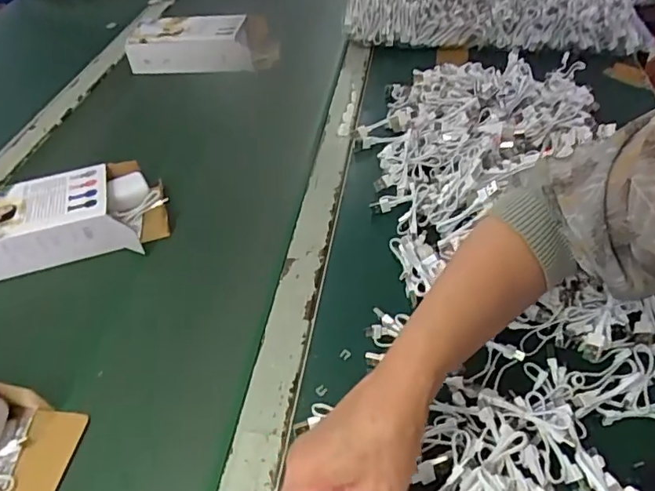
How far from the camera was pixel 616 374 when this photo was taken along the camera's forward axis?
42.1 cm

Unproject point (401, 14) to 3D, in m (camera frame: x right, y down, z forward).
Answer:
(0.110, -0.346, 0.788)

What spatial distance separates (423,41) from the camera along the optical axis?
0.816 m

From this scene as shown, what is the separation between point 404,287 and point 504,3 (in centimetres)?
51.4

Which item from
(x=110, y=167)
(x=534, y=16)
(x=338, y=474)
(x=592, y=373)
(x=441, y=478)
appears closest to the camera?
(x=338, y=474)

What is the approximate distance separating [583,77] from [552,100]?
26.5cm

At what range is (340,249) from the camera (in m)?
0.536

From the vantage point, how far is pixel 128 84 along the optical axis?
85.9 centimetres

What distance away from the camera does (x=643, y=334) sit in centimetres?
43.6

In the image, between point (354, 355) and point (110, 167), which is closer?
point (354, 355)

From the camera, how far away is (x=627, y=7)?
0.739 meters

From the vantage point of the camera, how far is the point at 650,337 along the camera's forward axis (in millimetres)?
433

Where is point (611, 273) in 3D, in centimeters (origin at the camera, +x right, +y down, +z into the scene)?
(18.8, 1.9, 35.3)

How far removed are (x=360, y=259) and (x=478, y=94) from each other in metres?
0.245

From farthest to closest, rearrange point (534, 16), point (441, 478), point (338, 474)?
point (534, 16) → point (441, 478) → point (338, 474)

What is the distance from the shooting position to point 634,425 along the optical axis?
0.392 m

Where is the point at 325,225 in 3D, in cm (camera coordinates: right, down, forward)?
(-0.3, -2.2, 56.9)

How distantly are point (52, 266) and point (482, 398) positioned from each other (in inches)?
17.63

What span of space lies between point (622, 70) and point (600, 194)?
1.818 feet

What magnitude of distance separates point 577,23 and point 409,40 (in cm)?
23.8

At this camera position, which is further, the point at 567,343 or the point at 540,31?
the point at 540,31

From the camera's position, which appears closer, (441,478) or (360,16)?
(441,478)

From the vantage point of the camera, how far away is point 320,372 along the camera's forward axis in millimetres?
436
